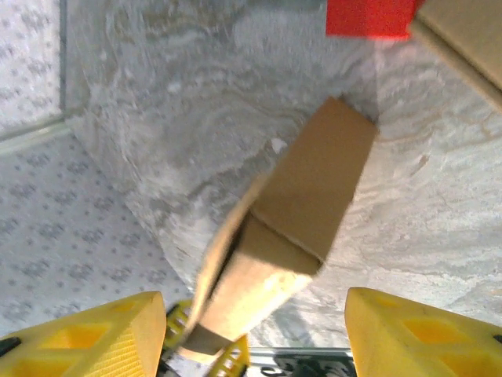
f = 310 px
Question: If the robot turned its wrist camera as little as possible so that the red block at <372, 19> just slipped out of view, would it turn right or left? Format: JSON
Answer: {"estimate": "left"}

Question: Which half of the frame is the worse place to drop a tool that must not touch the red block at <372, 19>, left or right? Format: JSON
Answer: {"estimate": "right"}

